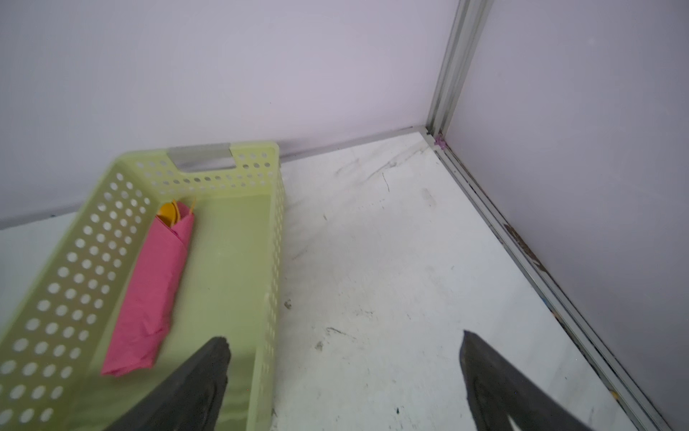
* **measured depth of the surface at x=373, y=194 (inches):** 14.5
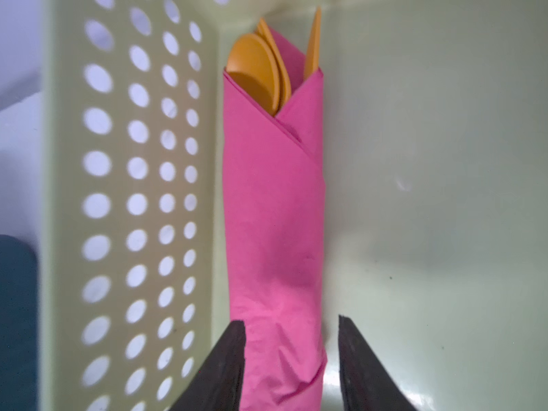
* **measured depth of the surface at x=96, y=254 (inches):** 3.6
